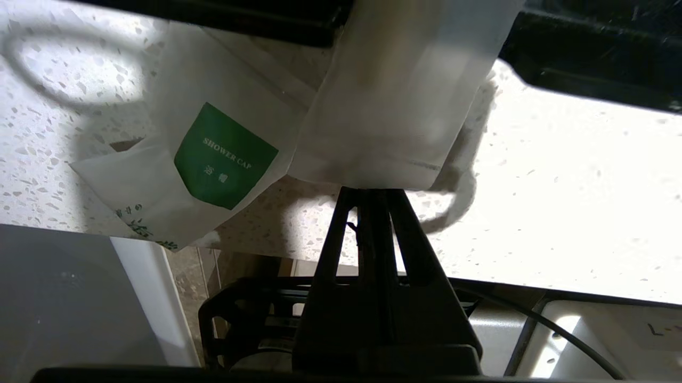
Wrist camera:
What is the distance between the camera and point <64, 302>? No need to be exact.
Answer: Roughly 732 millimeters.
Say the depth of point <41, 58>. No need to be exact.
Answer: 131 millimeters.
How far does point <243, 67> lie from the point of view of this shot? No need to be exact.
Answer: Maybe 117 millimeters.
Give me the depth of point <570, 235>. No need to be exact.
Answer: About 177 millimeters from the camera.
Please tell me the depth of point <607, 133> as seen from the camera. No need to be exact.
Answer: It's about 141 millimeters away.
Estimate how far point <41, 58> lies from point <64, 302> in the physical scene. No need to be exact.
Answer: They're about 817 millimeters apart.
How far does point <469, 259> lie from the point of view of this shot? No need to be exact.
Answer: It's 193 millimeters away.
